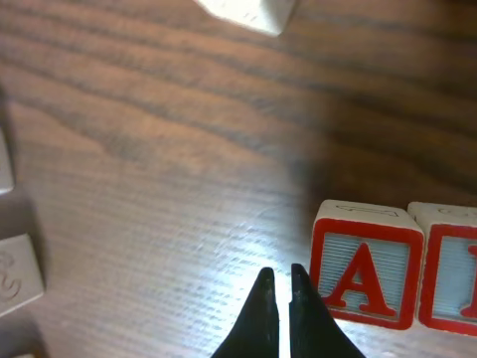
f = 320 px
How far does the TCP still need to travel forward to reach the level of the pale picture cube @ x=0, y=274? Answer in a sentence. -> The along-axis distance from the fingertips to the pale picture cube @ x=0, y=274 works out to 3.3 cm.
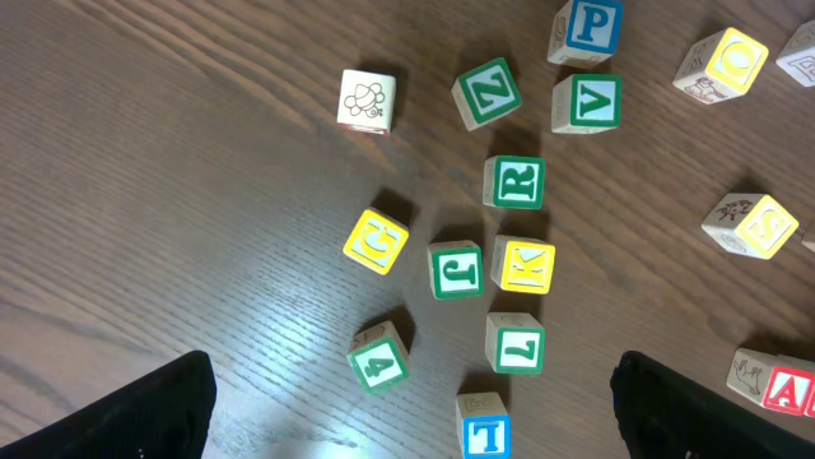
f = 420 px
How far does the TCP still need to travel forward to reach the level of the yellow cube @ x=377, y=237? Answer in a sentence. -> The along-axis distance from the fingertips to the yellow cube @ x=377, y=237 works out to 14.7 cm.
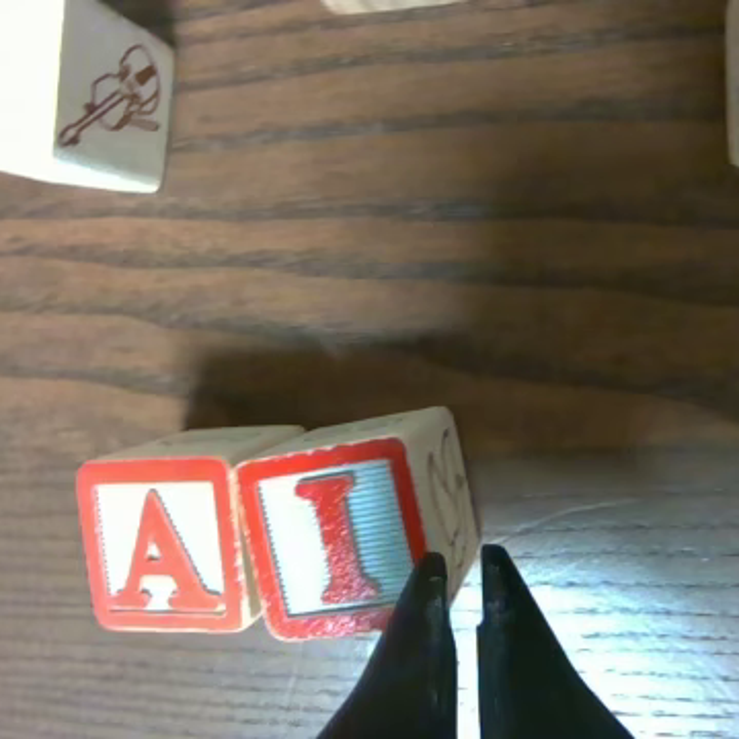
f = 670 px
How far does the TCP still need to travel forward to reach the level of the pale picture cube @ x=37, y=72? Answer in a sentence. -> The along-axis distance from the fingertips to the pale picture cube @ x=37, y=72 works out to 4.5 cm.
